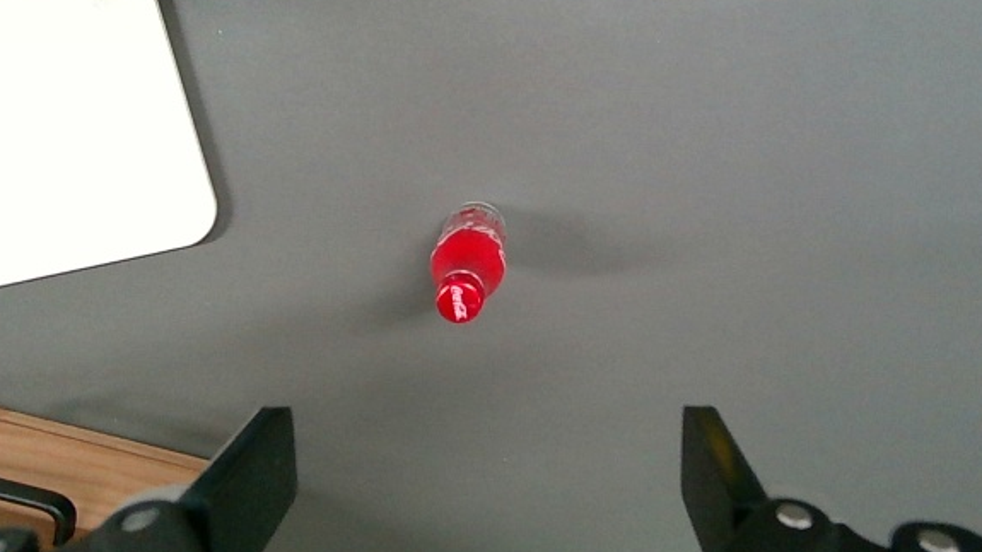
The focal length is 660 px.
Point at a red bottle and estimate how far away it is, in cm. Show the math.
Location: (467, 260)
Endpoints: (431, 263), (504, 263)
Size in pixels = 504 - 431 = 73 px
Actual size ≈ 4.9 cm
Depth = focal length * actual size / size in pixels = 660 * 4.9 / 73 = 44.3 cm
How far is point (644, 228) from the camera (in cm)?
58.1
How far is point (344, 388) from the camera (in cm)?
59.9
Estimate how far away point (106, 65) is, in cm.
54.9
